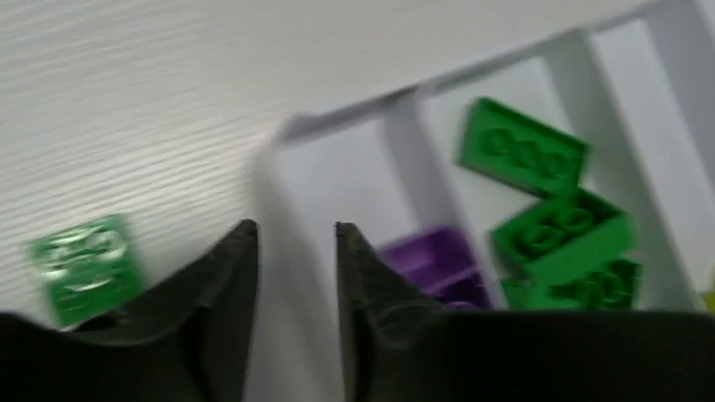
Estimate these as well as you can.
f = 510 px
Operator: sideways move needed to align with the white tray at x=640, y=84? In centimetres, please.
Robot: right by 18.5 cm
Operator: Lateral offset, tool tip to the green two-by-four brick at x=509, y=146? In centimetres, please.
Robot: right by 9.5 cm
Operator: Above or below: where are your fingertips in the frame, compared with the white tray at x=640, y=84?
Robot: below
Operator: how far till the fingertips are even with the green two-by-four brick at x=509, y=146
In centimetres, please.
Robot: about 7.7 cm
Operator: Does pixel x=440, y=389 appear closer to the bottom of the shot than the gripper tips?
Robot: yes
